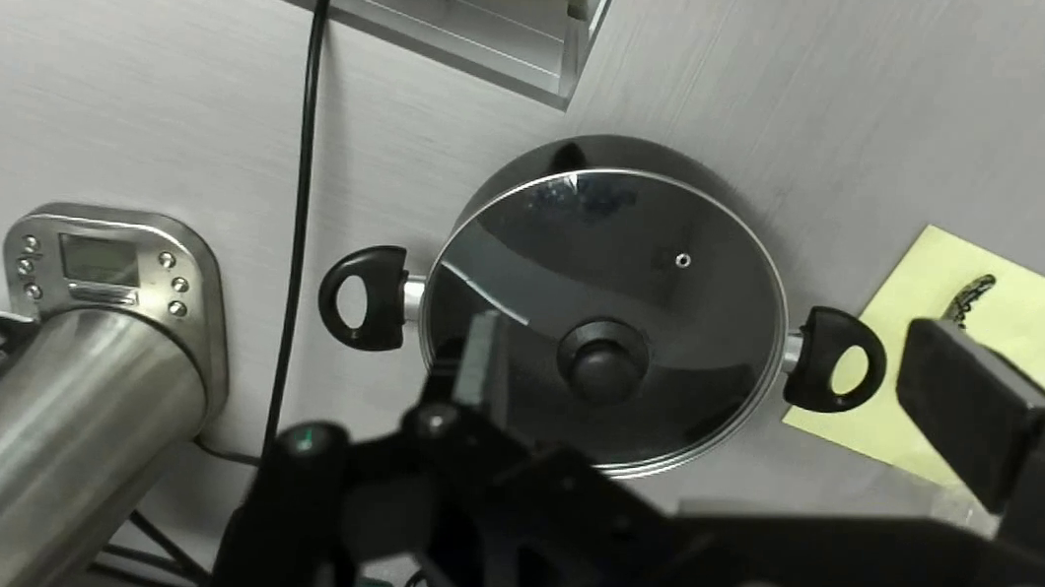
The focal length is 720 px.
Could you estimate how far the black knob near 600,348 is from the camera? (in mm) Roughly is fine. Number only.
446

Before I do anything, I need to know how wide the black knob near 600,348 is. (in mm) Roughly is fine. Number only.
56

